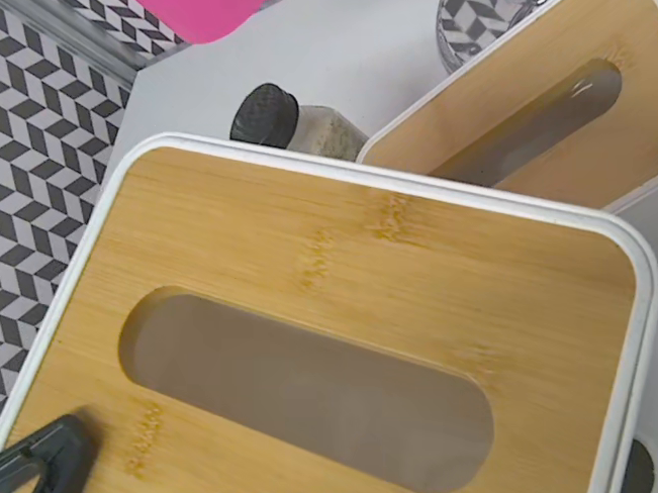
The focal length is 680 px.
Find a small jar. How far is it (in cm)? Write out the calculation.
Position in the image: (280, 123)
Opposite edges: (237, 109), (360, 131)
Apparent span = √((360 - 237)² + (131 - 109)²) = 125 px
Real span ≈ 7.1 cm
Distance = focal length × real span / apparent span = 680 × 7.1 / 125 = 38.6 cm
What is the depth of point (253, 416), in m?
0.200
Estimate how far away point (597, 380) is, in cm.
16.2
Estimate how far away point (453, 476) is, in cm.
17.1
